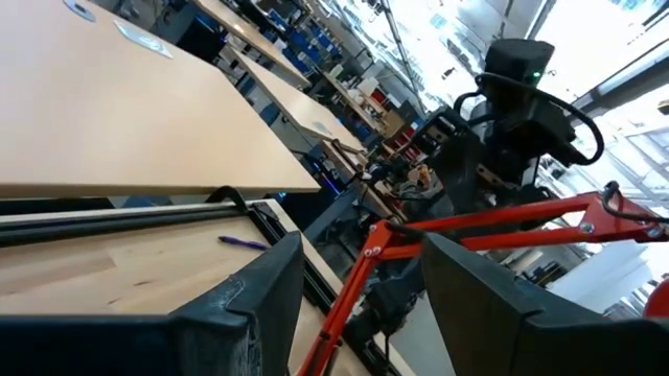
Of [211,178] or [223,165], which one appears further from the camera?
[223,165]

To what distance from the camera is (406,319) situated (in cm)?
68.9

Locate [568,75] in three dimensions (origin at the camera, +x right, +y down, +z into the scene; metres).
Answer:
(2.495, -1.241, 3.616)

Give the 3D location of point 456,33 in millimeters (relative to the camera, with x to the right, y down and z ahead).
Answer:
(1754, -2301, 4938)

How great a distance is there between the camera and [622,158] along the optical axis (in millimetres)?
3937

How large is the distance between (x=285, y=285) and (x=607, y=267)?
4815 millimetres

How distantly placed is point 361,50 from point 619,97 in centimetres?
361.0

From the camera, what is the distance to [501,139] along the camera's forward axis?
36.7 centimetres

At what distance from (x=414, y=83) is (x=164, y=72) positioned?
4624 mm

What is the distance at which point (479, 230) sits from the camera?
343 millimetres

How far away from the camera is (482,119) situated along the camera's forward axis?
40.4cm

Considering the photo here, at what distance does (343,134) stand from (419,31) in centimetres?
290.1

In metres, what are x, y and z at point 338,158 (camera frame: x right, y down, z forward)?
(0.009, -0.214, 2.243)

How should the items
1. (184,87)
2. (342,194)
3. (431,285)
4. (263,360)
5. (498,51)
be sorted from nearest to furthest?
(263,360), (431,285), (498,51), (184,87), (342,194)

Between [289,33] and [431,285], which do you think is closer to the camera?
[431,285]

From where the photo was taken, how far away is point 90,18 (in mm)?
909

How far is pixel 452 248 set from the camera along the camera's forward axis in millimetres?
92

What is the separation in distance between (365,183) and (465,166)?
6.163 ft

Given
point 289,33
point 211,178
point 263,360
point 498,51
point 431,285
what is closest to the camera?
point 263,360

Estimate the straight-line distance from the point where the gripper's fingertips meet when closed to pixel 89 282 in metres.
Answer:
0.432

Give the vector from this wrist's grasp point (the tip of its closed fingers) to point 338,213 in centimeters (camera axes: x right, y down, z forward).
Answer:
(0.0, 14.0, 224.7)

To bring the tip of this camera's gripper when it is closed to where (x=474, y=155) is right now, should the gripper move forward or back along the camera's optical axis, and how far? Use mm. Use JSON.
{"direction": "forward", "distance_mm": 234}

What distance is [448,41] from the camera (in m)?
4.967

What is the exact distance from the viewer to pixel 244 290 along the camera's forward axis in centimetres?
6.8

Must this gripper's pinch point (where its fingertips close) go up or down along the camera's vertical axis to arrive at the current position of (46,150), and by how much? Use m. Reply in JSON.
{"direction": "up", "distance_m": 0.076}

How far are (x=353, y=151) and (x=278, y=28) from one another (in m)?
2.567

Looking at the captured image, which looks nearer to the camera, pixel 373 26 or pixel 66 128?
pixel 66 128
